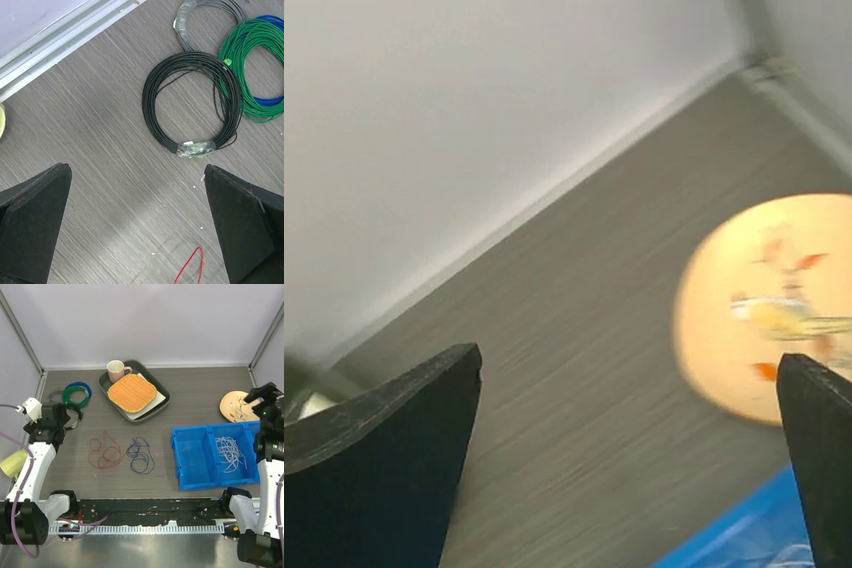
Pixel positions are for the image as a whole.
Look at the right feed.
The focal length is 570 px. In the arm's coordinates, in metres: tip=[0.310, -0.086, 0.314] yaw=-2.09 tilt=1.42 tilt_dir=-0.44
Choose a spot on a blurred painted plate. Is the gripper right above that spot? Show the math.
Blurred painted plate: pixel (806, 303)
Where the gripper would land: (831, 525)
Offset right in the picture: about 0.009 m (as if seen from straight overhead; perspective puts the point's pixel left of the landing spot)
Offset up in the picture: about 0.160 m
Picture right, in the arm's axes = (cos(yaw), sin(yaw)) = (cos(-2.09), sin(-2.09)) = (-0.496, -0.868)
Picture up, in the arm's axes = (-sin(yaw), cos(yaw)) = (0.868, -0.496)
Move = offset right * picture right + offset up * picture up = 0.009 * (-0.496, -0.868) + 0.160 * (0.868, -0.496) = (0.134, -0.087) m
New position = tip + move = (0.310, -0.086) + (0.134, -0.087) = (0.444, -0.173) m
Distance to move = sqrt(0.134^2 + (-0.087)^2) = 0.160 m
Lined up (within 0.02 m)? 0.160 >= 0.02, so no
